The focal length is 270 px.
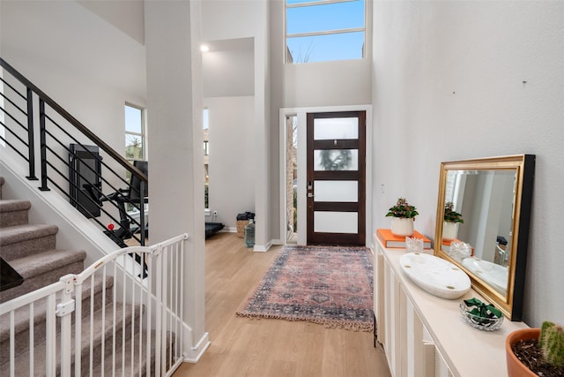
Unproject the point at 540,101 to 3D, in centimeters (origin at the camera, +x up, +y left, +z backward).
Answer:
(25, -75, -79)

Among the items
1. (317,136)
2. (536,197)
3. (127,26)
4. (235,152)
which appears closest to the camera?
(536,197)

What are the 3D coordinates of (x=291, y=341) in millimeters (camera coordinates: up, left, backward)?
(-1128, -68, -2021)

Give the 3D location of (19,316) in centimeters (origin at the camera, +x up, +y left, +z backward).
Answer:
(-64, 131, -137)

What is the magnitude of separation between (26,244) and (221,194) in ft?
12.3

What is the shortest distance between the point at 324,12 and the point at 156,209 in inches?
171

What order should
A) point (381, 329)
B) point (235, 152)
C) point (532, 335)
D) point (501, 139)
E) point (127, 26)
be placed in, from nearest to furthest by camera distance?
1. point (532, 335)
2. point (501, 139)
3. point (381, 329)
4. point (127, 26)
5. point (235, 152)

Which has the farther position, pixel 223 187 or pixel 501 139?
pixel 223 187

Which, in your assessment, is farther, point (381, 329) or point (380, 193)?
point (380, 193)

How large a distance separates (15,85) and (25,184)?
2.48 meters

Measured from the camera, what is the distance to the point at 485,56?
1.08 meters

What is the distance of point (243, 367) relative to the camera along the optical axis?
69.0 inches

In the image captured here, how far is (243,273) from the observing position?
336cm

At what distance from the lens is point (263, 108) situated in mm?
4168

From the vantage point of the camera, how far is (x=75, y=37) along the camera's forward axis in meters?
3.63

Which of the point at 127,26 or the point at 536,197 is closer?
the point at 536,197

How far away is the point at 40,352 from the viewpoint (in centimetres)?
135

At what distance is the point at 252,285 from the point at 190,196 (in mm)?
1613

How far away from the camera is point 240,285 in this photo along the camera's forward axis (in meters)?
3.02

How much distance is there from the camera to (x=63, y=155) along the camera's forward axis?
14.4 ft

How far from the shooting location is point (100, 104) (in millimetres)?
4793

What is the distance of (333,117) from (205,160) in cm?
289

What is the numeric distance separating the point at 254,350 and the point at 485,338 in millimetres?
1554
